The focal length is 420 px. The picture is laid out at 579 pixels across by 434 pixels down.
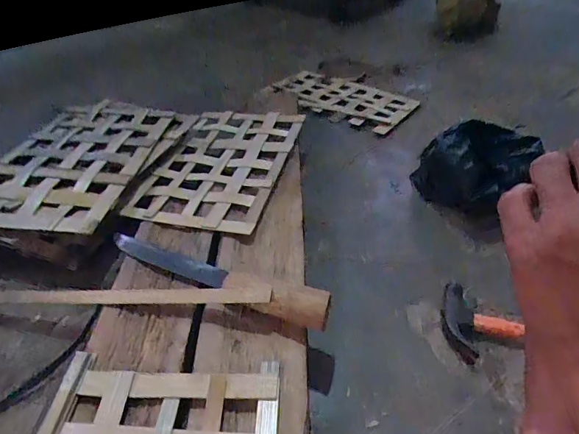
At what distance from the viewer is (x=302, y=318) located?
465 mm

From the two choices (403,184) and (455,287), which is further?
(403,184)

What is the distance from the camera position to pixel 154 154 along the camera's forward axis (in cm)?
71.1

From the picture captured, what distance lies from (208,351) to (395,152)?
2.020 ft

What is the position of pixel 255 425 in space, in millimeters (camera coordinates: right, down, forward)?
(-32, 196, 391)

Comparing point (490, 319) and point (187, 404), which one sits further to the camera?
point (490, 319)

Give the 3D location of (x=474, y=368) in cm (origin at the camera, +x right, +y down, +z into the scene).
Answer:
(22.1, 18.1, 49.7)

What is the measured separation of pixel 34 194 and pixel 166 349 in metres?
0.338

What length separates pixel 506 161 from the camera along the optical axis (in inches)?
27.49

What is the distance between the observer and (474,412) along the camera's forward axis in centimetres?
45.7

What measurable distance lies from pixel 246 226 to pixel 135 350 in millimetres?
215

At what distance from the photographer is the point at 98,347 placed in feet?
1.521

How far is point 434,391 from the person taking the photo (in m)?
0.475

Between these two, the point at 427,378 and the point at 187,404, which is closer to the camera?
the point at 187,404

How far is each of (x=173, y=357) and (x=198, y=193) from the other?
0.285m

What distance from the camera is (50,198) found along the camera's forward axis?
23.64 inches

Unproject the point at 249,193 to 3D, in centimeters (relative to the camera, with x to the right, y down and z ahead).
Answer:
(-6.4, -3.8, 65.7)

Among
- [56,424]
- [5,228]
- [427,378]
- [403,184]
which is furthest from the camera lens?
[403,184]

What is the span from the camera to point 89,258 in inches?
23.72

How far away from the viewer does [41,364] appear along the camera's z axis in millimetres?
495

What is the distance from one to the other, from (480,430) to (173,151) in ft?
2.014

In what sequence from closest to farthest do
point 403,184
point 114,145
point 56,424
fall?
point 56,424 < point 114,145 < point 403,184

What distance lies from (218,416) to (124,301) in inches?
7.26
